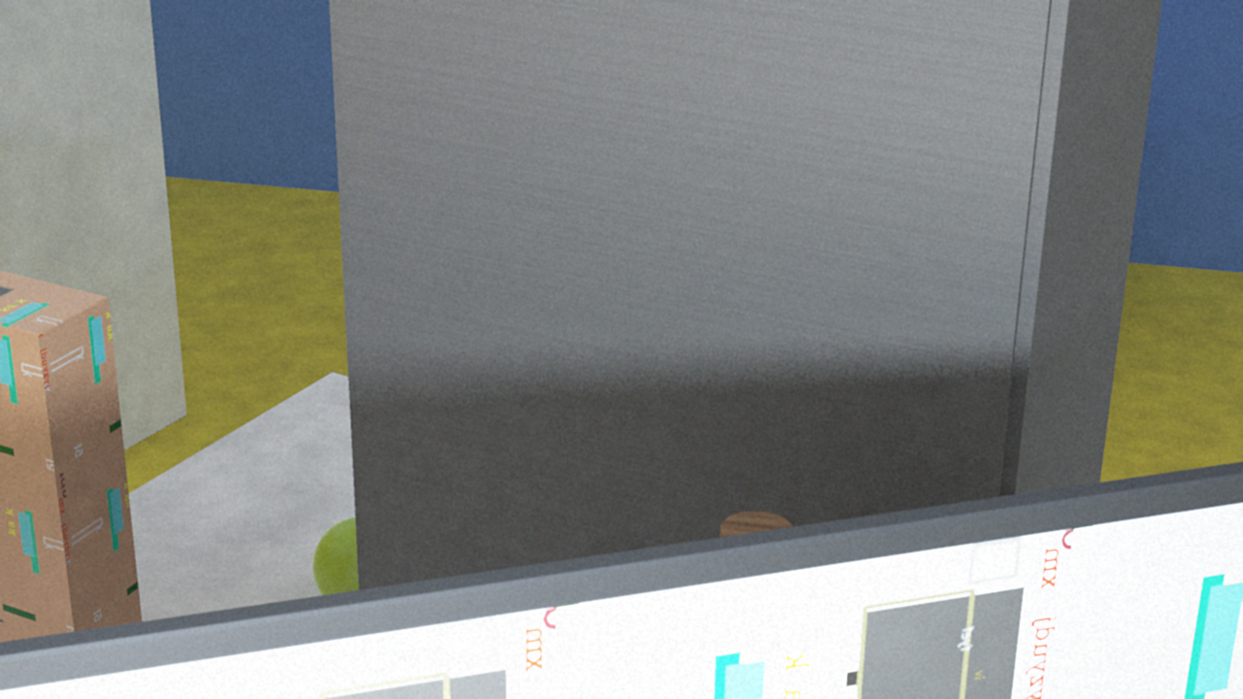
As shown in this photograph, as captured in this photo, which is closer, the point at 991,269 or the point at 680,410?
the point at 991,269

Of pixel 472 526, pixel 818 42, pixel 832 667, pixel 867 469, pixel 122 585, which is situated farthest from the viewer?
pixel 122 585

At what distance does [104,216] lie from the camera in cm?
325.5

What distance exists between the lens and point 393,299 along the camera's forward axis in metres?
0.990

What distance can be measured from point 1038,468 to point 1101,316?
0.109m

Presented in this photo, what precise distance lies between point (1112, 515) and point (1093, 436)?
0.500 meters

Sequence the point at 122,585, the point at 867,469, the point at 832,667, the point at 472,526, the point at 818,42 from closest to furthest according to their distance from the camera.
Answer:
the point at 832,667 → the point at 818,42 → the point at 867,469 → the point at 472,526 → the point at 122,585

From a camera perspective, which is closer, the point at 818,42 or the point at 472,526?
the point at 818,42

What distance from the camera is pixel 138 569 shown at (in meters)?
1.383

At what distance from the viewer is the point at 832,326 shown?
2.917 ft

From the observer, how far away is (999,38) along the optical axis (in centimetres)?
80.6

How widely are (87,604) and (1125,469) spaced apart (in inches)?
102.46

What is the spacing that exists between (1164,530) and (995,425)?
31.5 centimetres

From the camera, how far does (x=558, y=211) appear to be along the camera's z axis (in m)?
0.928

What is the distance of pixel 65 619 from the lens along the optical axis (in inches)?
42.02

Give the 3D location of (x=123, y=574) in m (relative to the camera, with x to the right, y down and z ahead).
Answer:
(-0.268, 0.121, 1.096)

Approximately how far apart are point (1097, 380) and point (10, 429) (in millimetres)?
549

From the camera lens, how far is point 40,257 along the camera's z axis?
315.2cm

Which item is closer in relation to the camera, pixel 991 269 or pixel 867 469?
pixel 991 269

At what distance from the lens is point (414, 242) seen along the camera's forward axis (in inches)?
38.24

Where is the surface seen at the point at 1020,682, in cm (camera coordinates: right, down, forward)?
(11.1, 9.3, 56.6)

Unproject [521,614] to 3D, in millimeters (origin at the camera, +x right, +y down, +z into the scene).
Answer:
(-25, 66, 508)

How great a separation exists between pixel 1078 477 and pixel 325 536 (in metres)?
0.521
